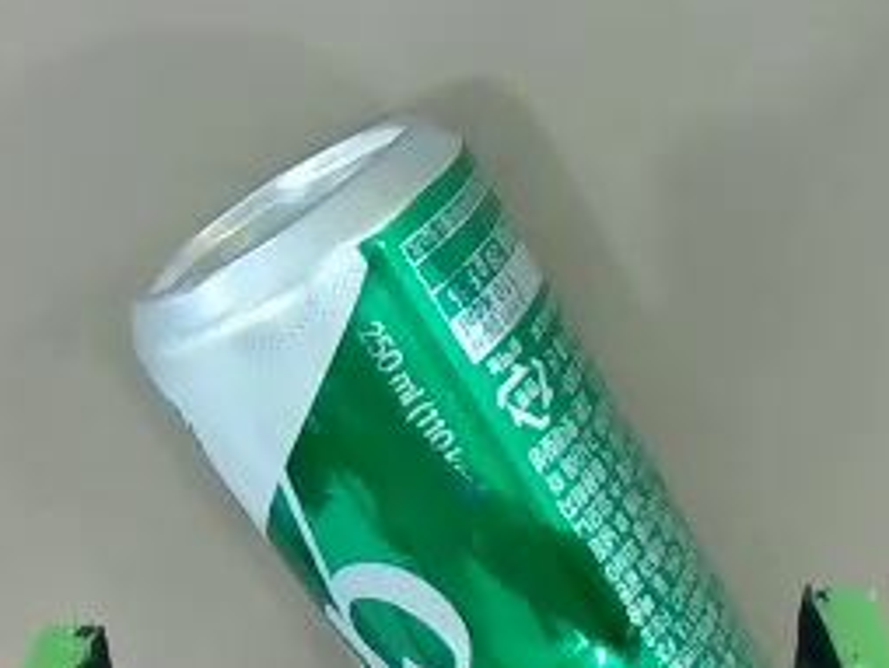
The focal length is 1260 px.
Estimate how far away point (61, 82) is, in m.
0.201
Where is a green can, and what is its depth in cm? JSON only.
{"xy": [484, 543], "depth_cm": 15.7}
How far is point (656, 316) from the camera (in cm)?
19.7
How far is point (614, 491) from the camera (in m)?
0.165
